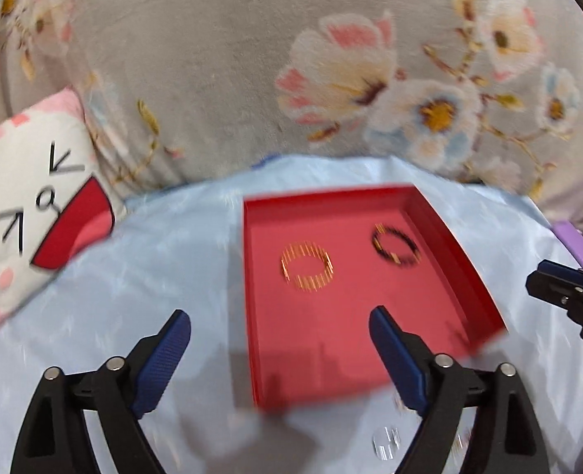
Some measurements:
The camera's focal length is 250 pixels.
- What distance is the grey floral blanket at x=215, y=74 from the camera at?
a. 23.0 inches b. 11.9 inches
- b
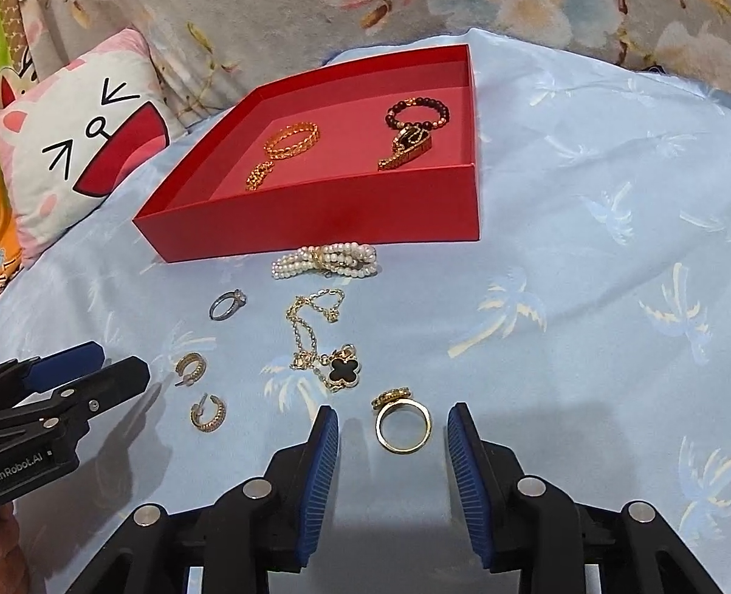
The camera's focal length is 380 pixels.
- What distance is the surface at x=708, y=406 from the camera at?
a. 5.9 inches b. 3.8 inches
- b
